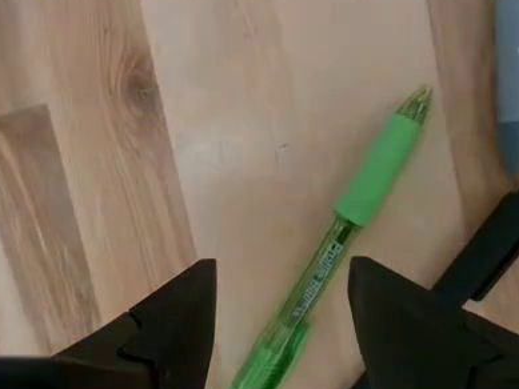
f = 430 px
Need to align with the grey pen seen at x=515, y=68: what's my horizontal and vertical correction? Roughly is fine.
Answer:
Go 0.07 m right and 0.05 m up.
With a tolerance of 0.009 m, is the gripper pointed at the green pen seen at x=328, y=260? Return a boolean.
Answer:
False
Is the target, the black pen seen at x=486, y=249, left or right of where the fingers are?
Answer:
Pretty sure it's right.
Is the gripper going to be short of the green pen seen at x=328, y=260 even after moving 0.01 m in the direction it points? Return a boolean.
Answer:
True
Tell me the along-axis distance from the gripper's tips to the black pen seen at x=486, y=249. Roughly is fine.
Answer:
Close to 0.02 m.
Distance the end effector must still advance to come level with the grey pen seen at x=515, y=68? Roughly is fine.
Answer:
That'd be 0.03 m.
